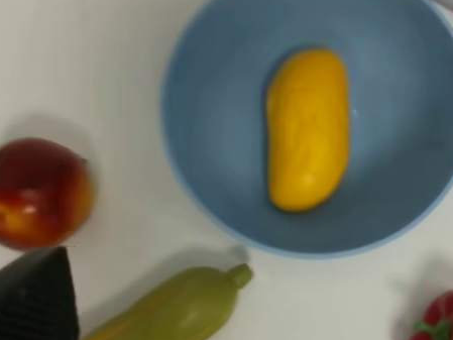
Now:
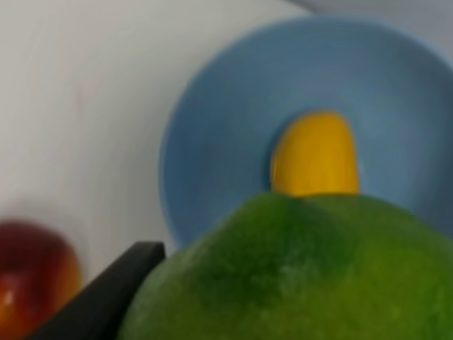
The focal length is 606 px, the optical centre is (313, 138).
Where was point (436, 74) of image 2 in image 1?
[429, 23]
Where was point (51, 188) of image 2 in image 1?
[63, 104]
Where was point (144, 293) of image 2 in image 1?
on the gripper
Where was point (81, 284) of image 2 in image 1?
[93, 195]
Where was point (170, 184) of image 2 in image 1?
[172, 116]
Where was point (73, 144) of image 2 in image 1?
[82, 63]
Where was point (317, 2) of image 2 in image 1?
out of view
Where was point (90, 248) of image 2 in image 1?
[100, 163]
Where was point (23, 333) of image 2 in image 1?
[43, 241]
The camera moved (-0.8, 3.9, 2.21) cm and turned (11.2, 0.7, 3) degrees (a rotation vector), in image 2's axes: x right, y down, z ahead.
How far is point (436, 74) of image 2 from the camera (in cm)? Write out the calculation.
In image 1: (429, 23)
Lens distortion: small
Without the rotation = (429, 23) rotated by (-11.2, -0.7, -3) degrees = (416, 137)
Shift in y = 137 - 74 = 63 px
Pixels from centre = 137 - 138 = -1 px
Depth = (focal length * move down - pixels from centre * move ahead) / shift = (606 * 3.9 - (-1) * 2.21) / 63 = (2363.4 - (-2.21)) / 63 = 2365.61 / 63 = 37.5 cm
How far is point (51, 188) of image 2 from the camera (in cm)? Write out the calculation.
In image 1: (63, 104)
Lens distortion: small
Without the rotation = (63, 104) rotated by (-11.2, -0.7, -3) degrees = (53, 237)
Shift in y = 237 - 188 = 49 px
Pixels from centre = 237 - 138 = 99 px
Depth = (focal length * move down - pixels from centre * move ahead) / shift = (606 * 3.9 - 99 * 2.21) / 49 = (2363.4 - 218.79) / 49 = 2144.61 / 49 = 43.8 cm
